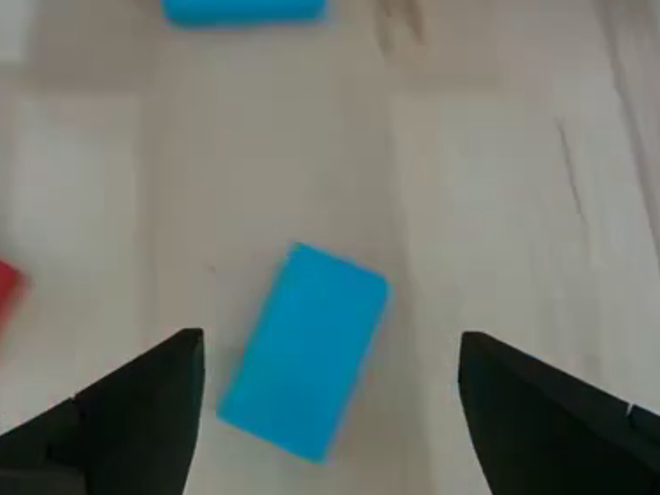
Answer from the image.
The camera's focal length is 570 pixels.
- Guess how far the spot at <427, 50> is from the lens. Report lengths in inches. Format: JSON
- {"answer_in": 9}
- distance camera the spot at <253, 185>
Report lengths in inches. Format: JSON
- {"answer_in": 8}
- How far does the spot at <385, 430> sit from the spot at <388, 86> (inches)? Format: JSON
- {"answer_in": 5}
